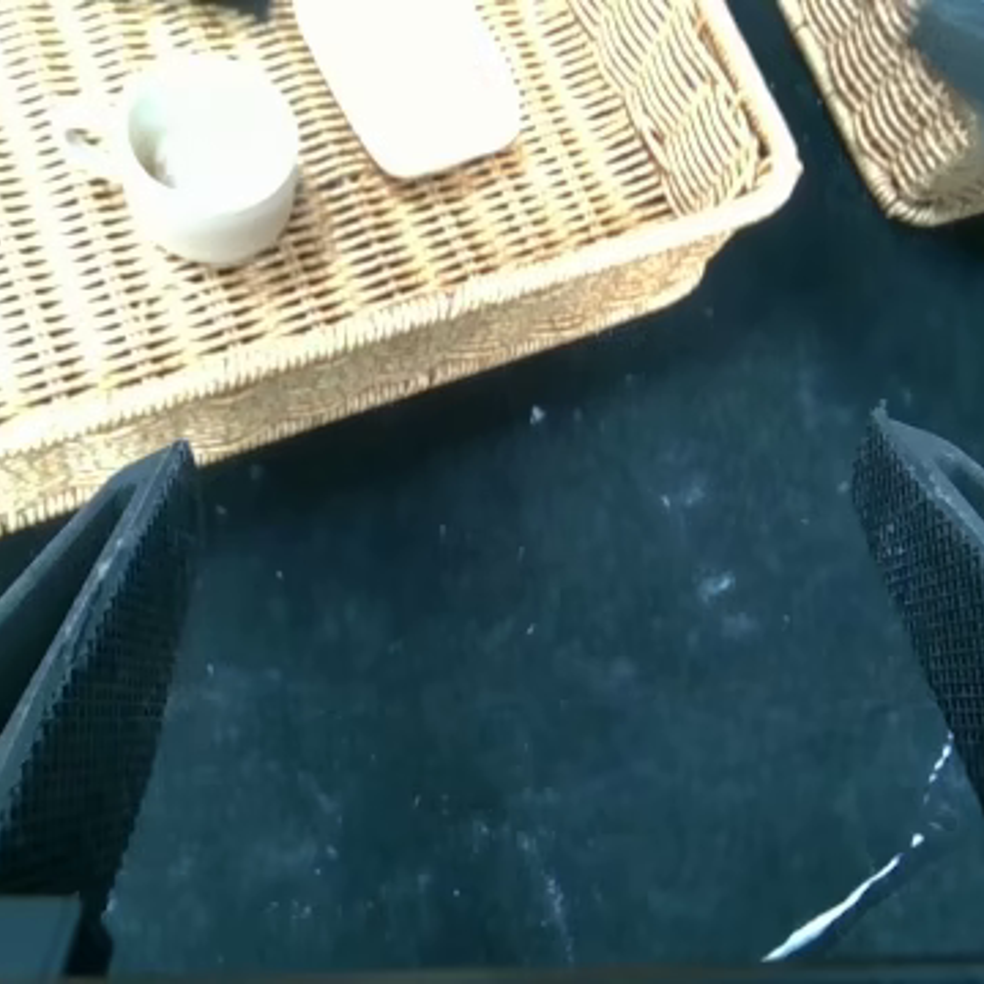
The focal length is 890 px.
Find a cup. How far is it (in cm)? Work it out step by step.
Location: (189, 138)
Opposite edges: (123, 193), (292, 122)
Size in pixels = √((292 − 123)² + (193 − 122)²) = 183 px
True size ≈ 5.6 cm
Distance from the camera = focal length × true size / size in pixels = 890 × 5.6 / 183 = 27.2 cm
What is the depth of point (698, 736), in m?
0.30
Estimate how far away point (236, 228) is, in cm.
27.2
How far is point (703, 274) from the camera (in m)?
0.35
